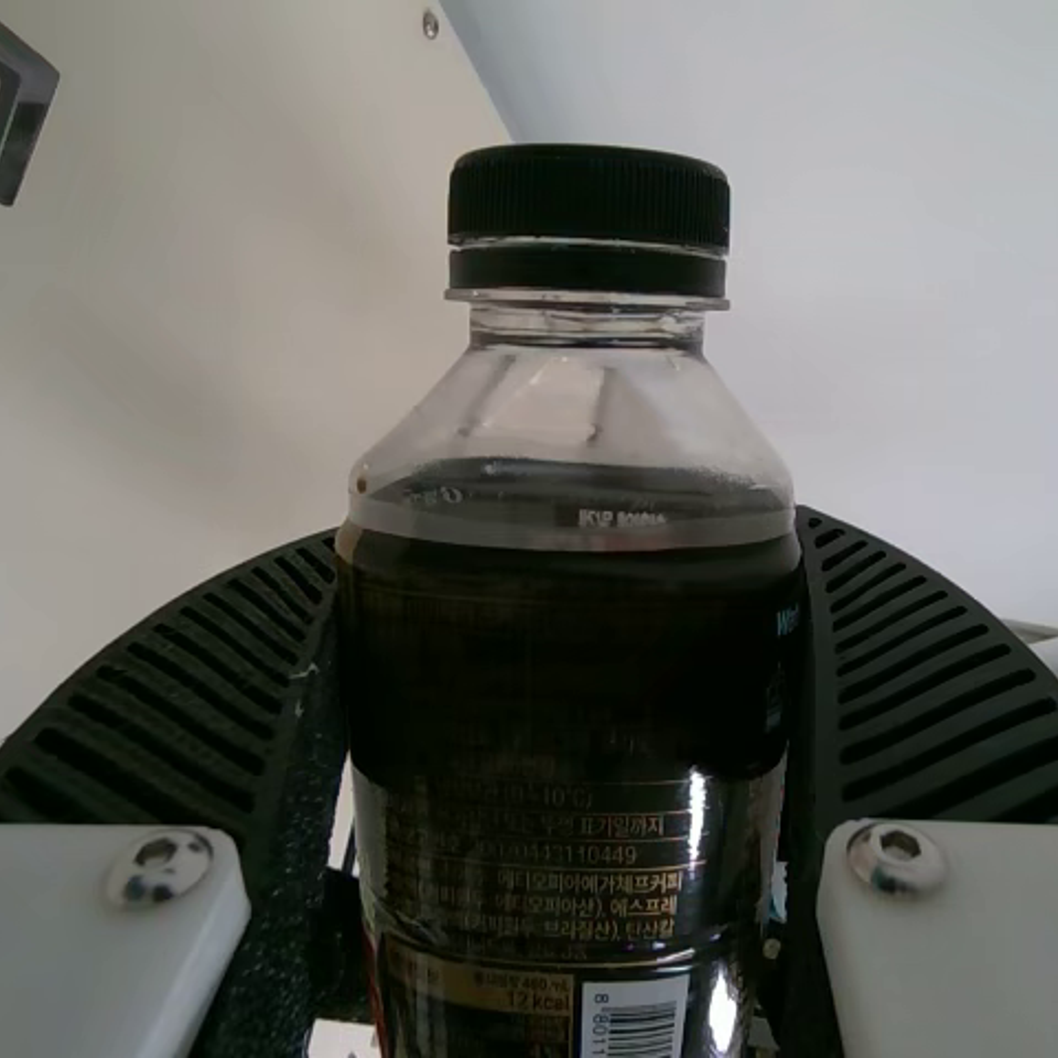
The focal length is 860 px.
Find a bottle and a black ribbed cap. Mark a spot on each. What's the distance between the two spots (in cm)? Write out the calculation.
Bottle: at (569, 596), depth ≈ 9.3 cm
Black ribbed cap: at (613, 197), depth ≈ 10.0 cm
Offset across the image ≈ 4.6 cm
Depth offset = 10.0 - 9.3 = 0.7 cm
Straight-line distance = √(offset across the image² + depth offset²) = √(4.6² + 0.7²) = 4.7 cm
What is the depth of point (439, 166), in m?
0.525
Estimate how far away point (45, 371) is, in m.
0.301
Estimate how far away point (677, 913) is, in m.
0.102
